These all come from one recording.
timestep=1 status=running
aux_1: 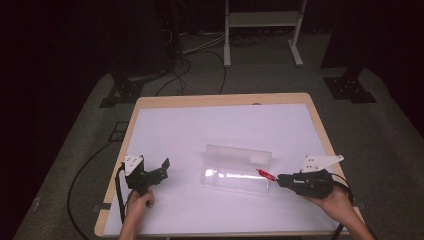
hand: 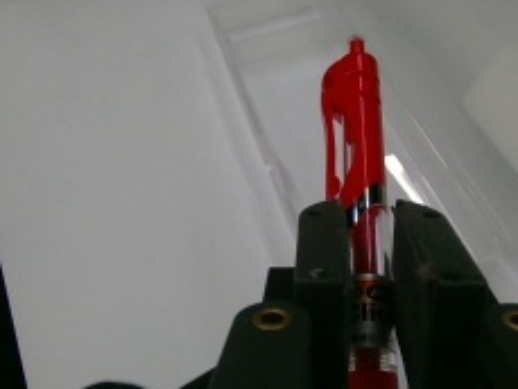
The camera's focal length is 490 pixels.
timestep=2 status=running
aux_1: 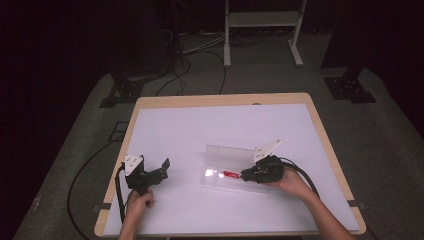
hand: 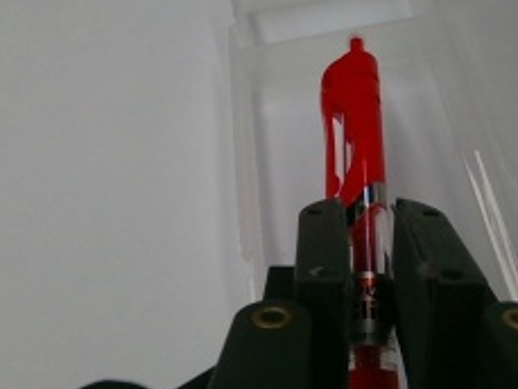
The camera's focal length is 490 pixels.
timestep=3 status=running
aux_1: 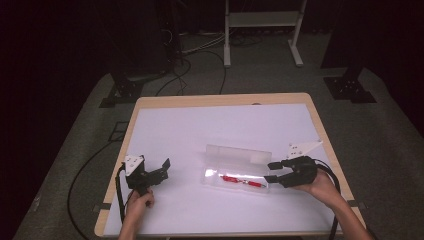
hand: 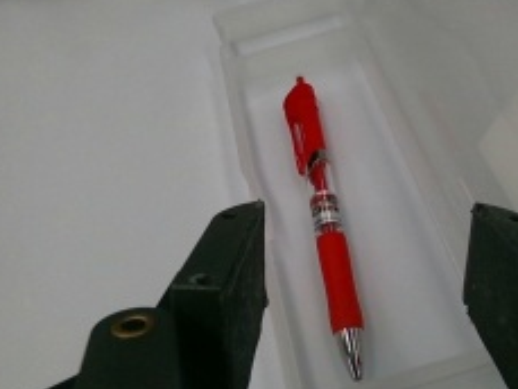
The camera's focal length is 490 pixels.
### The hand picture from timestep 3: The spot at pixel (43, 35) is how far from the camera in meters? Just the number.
0.338

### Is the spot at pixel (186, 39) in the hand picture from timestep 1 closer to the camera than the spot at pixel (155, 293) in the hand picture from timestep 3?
No.

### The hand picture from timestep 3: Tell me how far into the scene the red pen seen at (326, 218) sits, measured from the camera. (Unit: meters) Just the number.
0.192

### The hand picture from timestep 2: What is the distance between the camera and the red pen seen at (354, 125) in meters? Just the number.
0.115

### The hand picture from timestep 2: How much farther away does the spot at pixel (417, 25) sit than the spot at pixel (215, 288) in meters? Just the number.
0.031

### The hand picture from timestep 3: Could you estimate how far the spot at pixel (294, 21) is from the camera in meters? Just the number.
0.283

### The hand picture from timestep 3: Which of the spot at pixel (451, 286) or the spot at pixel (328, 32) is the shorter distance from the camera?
spot at pixel (451, 286)

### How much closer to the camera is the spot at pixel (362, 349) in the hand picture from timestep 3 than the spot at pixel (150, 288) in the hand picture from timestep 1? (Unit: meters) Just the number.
0.044

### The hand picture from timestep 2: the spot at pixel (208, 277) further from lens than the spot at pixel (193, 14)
No.

